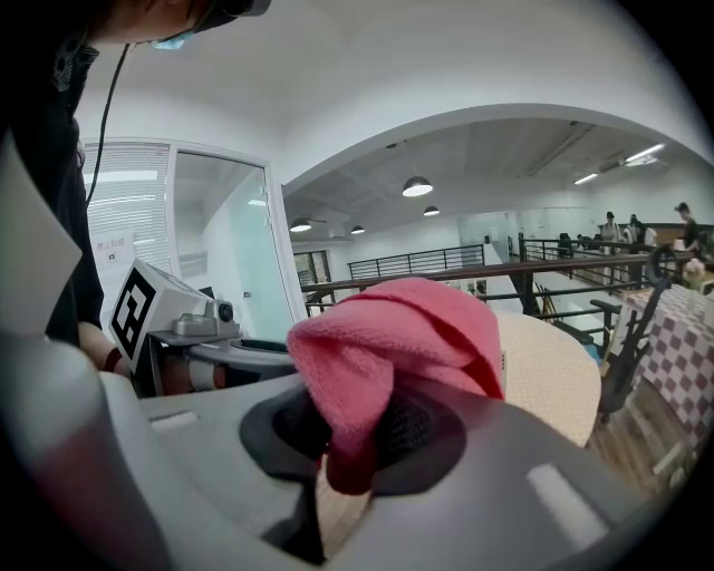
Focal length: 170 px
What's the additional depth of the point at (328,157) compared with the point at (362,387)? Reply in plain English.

The distance from the camera to the point at (328,157) minus the distance to the point at (362,387) comes out to 132 cm.

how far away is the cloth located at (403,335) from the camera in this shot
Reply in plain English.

Seen from the camera, the cloth located at (403,335) lies at a depth of 7 cm.

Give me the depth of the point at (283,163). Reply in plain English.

The point at (283,163) has a depth from the camera of 166 cm.

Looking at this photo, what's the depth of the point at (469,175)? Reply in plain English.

Measured from the camera, the point at (469,175) is 472 cm away.

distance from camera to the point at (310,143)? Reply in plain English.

The range from the camera to the point at (310,143) is 146 cm.

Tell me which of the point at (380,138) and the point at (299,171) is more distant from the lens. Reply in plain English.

In terms of distance to the camera, between the point at (380,138) and the point at (299,171) the larger belongs to the point at (299,171).

